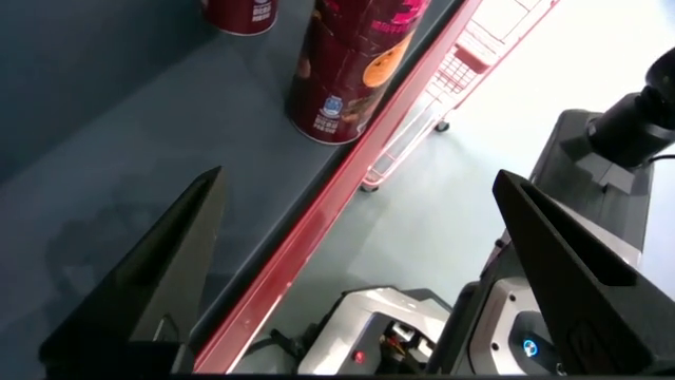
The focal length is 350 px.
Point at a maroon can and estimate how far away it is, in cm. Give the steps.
Position in the image: (245, 17)
Opposite edges: (205, 17), (275, 17)
Size in the image = 275 − 205 = 70 px
Real size ≈ 5.6 cm
Depth = focal length × real size / size in the image = 350 × 5.6 / 70 = 28.0 cm
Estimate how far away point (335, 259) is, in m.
1.206
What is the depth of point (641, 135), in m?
0.447
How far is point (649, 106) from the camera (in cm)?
43.6
